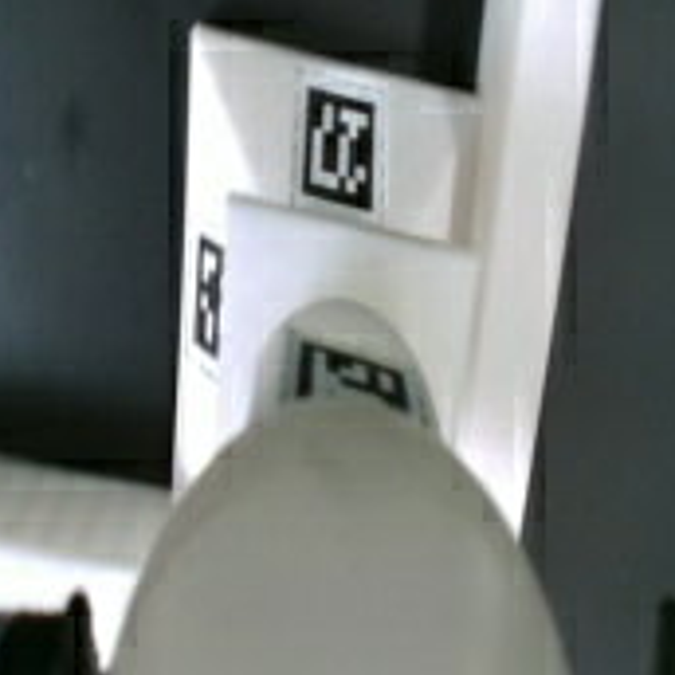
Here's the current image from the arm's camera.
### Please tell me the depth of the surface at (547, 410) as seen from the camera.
8.5 in.

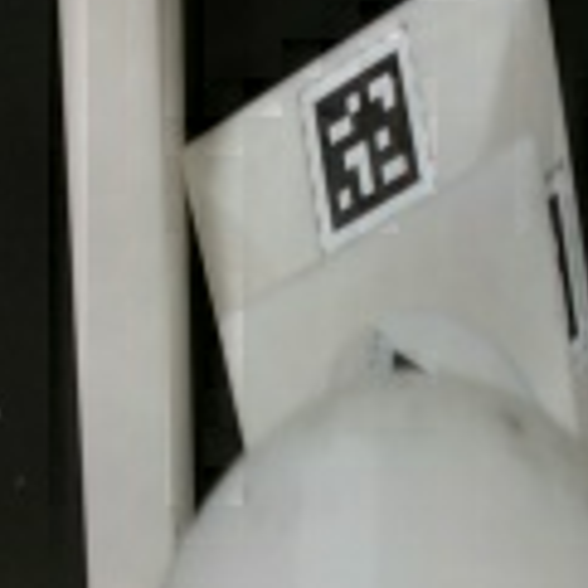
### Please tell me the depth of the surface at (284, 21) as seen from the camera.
7.4 in.

